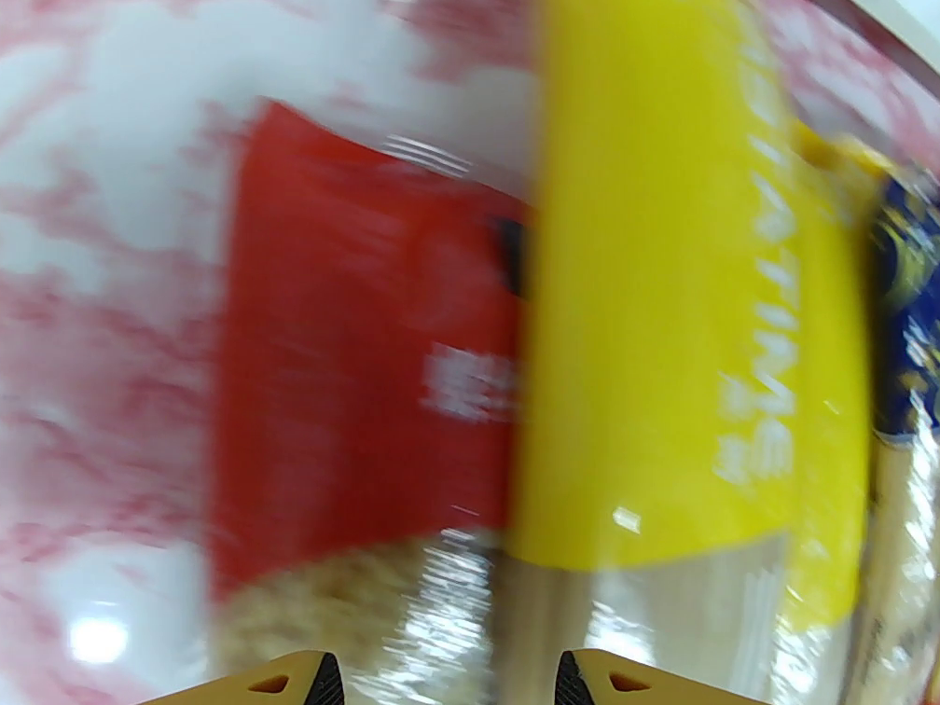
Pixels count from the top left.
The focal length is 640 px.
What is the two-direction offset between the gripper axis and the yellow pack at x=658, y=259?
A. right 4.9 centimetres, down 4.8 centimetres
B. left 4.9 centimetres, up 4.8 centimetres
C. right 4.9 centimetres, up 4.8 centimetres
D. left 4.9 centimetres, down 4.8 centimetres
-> C
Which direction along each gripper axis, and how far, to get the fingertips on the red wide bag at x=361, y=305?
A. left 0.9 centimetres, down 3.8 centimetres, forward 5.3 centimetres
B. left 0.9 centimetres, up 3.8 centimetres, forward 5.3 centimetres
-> B
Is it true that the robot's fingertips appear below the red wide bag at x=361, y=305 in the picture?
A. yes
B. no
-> A
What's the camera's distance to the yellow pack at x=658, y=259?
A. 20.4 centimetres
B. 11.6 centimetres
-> B
